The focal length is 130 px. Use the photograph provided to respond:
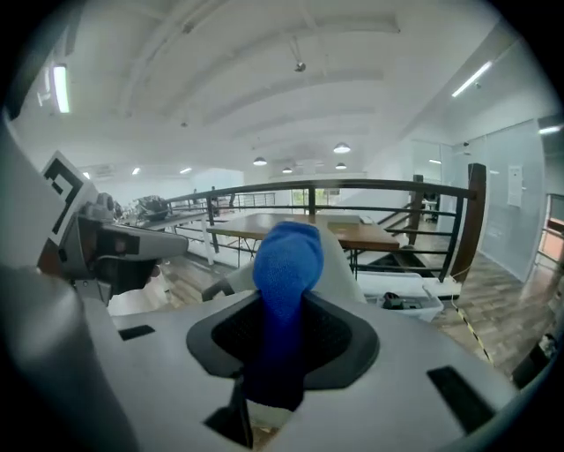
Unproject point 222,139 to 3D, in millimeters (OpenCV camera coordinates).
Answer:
(-2253, -3214, 4237)

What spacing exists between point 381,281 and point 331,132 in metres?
4.954

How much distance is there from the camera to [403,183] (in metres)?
0.808

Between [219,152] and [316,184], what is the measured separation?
4.867 metres

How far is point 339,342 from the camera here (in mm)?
57

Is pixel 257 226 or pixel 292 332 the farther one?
pixel 257 226

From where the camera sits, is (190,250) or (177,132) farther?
(177,132)

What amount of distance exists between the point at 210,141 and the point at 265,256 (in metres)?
5.393

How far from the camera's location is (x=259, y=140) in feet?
15.700

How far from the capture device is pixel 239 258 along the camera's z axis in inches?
66.75

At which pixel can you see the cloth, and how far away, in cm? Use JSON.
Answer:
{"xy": [287, 261], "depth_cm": 11.0}

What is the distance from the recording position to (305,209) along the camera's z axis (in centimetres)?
122.1

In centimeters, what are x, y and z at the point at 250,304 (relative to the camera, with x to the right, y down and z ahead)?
(-2.2, 5.3, 8.2)

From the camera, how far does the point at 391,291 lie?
0.895 meters

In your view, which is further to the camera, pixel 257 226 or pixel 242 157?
pixel 242 157

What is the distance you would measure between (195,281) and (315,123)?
5.132 metres

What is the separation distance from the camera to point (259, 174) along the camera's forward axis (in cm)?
628.1

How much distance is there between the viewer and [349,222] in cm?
71.5
